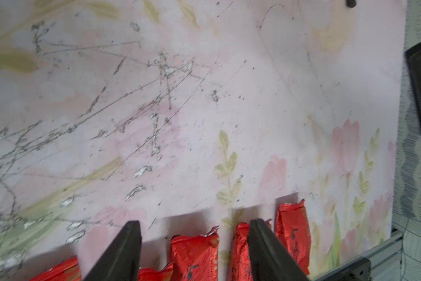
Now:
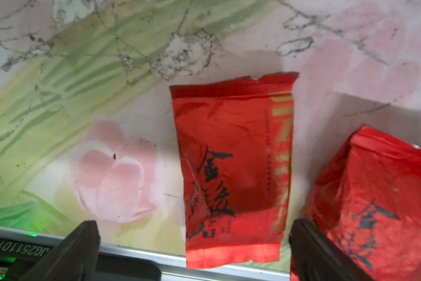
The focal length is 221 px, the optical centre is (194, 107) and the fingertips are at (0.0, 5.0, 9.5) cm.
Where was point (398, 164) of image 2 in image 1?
[139, 278]
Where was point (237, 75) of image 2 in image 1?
[43, 264]
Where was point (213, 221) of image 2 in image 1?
out of view
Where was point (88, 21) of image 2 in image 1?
out of view
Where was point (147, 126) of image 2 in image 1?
out of view
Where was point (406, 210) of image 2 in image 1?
out of view
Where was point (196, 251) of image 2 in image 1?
out of view
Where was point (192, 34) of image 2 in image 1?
[7, 254]
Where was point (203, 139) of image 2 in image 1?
out of view
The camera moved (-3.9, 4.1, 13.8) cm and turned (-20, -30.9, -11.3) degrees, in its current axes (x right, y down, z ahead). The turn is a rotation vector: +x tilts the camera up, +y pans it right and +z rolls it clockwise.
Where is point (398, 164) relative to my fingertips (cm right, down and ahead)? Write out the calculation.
Same point in image 1: (139, 278)
Lens distortion: small
Corrected for the turn = (139, 278) rotated by (20, 30.9, 11.3) degrees = (240, 175)
Shift in x = 240 − 398 = -158 px
Pixels from centre = 240 − 194 = 46 px
Depth = (focal length × move right − pixels from centre × move ahead) / shift = (221 × (-3.9) − 46 × 13.8) / (-158) = (-861.9 − 634.8) / (-158) = -1496.7 / (-158) = 9.5 cm
Right of the camera ≈ 8.8 cm
Down from the camera ≈ 2.3 cm
Offset = (right, down, depth) − fingertips = (8.8, 2.3, 9.5) − (0.0, 5.0, 9.5) = (8.8, -2.7, 0.0) cm
Between the fingers? no
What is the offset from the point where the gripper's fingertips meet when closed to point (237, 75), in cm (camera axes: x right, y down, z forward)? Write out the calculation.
Same point in image 1: (43, 264)
Lens distortion: small, but non-square pixels can throw off triangulation
Depth by eye ≈ 10.3 cm
Right of the camera = (x − centre x) × depth / focal length = (237 − 194) × 10.3 / 221 = 2.0 cm
Down from the camera = (y − centre y) × depth / focal length = (75 − 107) × 10.3 / 221 = -1.5 cm
Offset = (right, down, depth) − fingertips = (2.0, -1.5, 10.3) − (0.0, 5.0, 9.5) = (2.0, -6.5, 0.8) cm
Between the fingers? no
